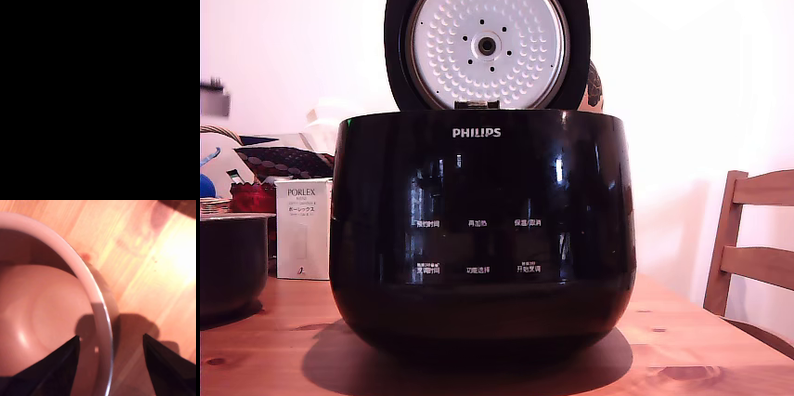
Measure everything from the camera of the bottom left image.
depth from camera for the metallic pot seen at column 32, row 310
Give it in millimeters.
219 millimeters
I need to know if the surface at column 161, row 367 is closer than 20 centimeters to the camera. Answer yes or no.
yes
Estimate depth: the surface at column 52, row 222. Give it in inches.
8.3 inches
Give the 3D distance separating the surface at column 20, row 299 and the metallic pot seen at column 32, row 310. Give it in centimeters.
1.9 centimeters
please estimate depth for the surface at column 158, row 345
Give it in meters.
0.110 meters
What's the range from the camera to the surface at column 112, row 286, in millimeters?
199 millimeters
